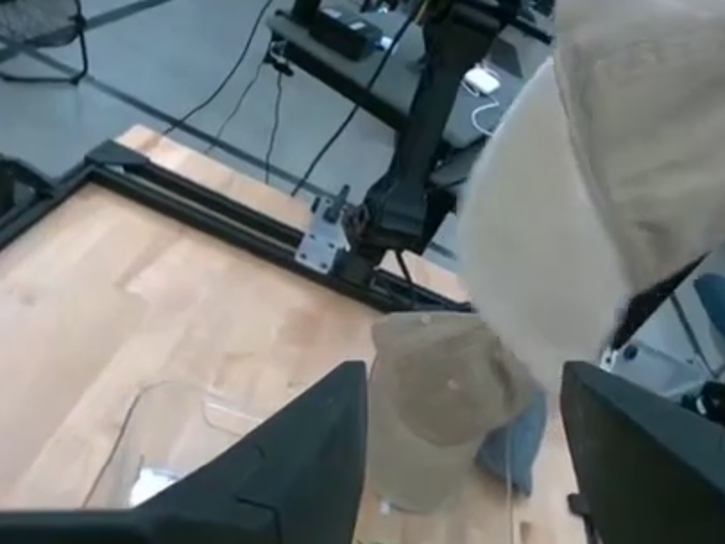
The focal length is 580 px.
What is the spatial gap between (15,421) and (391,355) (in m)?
0.325

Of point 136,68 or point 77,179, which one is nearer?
point 77,179

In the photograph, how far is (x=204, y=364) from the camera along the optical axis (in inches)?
24.82

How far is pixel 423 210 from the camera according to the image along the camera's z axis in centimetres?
76.2

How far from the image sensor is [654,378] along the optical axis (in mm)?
2643

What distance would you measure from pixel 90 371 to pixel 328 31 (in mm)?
833

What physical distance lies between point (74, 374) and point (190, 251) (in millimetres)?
238

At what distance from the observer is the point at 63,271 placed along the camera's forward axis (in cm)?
64.7

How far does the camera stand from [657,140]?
0.846 feet

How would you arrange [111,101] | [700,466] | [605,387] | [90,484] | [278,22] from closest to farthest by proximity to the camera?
[700,466] → [605,387] → [90,484] → [278,22] → [111,101]

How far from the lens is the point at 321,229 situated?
0.882 m

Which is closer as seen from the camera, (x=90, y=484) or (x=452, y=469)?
(x=90, y=484)

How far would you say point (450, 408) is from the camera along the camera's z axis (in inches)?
20.67

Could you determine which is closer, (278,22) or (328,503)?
(328,503)

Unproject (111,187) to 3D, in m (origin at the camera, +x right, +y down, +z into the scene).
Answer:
(-0.325, -0.111, 0.780)

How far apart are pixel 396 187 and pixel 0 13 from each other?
248.0 cm

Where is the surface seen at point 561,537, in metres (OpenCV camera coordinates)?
(0.227, 0.303, 0.641)

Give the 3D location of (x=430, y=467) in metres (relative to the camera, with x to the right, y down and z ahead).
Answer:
(0.067, 0.190, 0.557)

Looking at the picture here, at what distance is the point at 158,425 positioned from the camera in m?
0.556

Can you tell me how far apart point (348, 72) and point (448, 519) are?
0.842 meters

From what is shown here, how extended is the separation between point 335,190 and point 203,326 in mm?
2225

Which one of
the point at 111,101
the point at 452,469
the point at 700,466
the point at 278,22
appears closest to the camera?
the point at 700,466

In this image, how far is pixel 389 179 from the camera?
76.2cm
